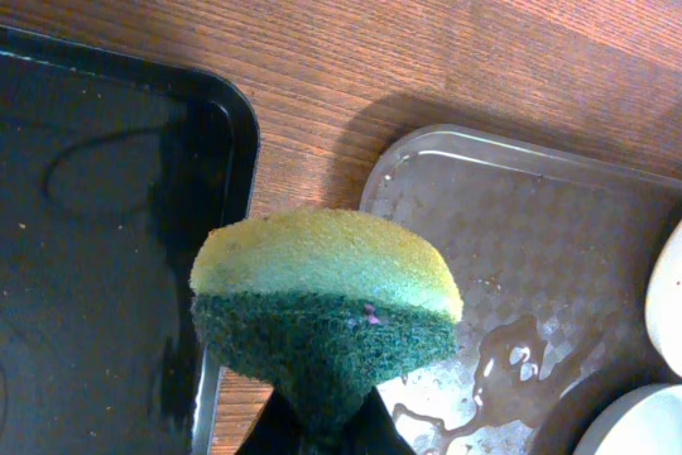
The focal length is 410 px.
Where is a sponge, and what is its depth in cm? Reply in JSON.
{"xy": [330, 303], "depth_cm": 7.5}
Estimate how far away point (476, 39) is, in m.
0.232
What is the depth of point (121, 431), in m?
0.220
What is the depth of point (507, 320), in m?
0.280
